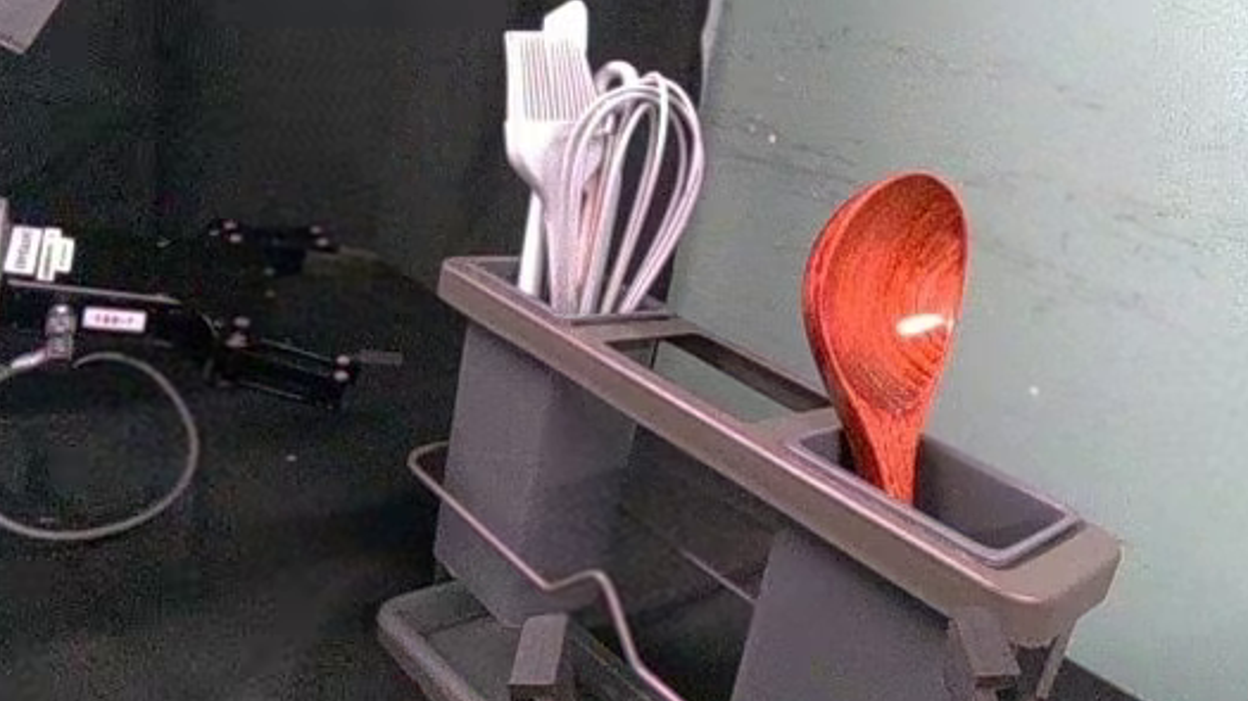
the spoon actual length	7.6 centimetres
